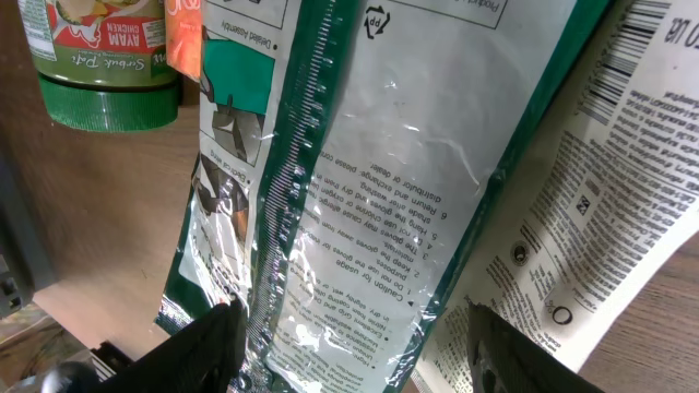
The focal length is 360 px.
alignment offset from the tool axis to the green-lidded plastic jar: left: 12 cm / up: 5 cm
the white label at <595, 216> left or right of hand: right
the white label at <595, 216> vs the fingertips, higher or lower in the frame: higher
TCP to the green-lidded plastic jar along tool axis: 11 cm
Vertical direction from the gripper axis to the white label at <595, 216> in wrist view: up
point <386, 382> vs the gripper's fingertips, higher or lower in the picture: lower
